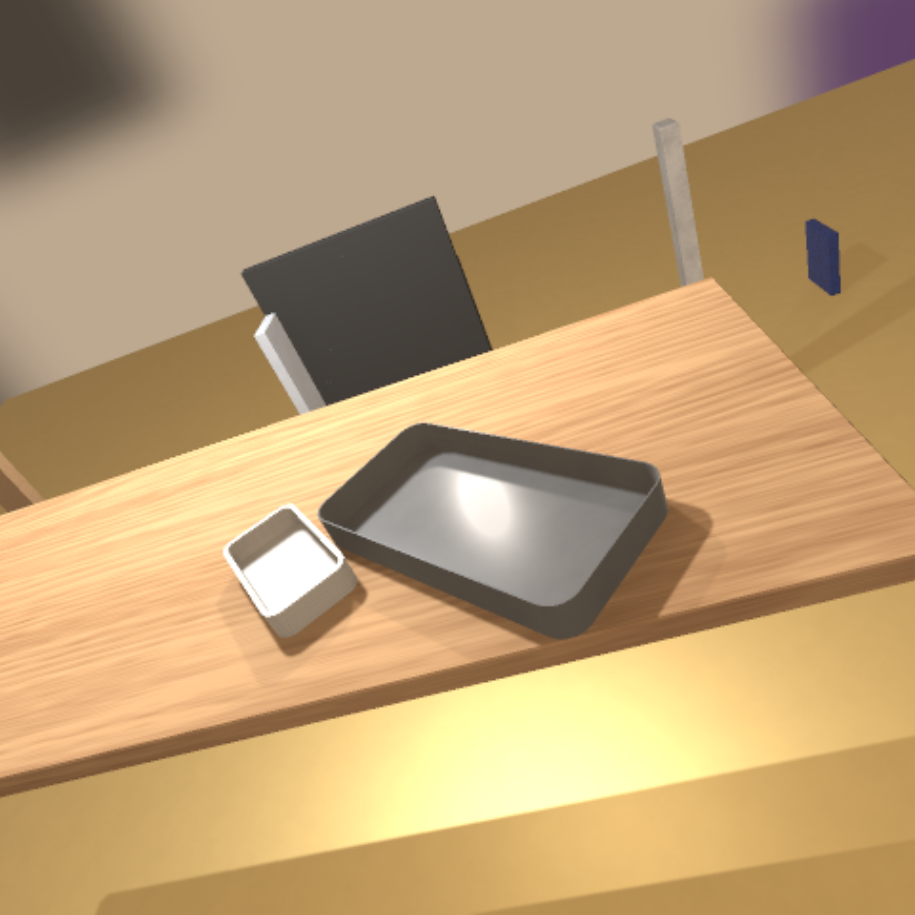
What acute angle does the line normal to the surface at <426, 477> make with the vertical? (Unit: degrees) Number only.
0
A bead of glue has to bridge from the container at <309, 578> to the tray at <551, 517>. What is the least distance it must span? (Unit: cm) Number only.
0.8
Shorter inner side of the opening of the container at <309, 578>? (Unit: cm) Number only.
8.8
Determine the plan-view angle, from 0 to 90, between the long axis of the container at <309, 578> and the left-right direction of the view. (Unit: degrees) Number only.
55
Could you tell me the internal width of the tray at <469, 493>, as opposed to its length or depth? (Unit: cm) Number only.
18.6
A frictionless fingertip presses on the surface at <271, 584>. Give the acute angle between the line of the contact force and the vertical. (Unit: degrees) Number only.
0
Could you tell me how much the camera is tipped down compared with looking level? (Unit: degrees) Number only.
32
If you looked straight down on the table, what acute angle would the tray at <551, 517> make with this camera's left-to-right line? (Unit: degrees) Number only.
41
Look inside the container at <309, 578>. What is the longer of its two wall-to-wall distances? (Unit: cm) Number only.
16.8
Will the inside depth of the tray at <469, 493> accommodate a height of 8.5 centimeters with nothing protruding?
nope
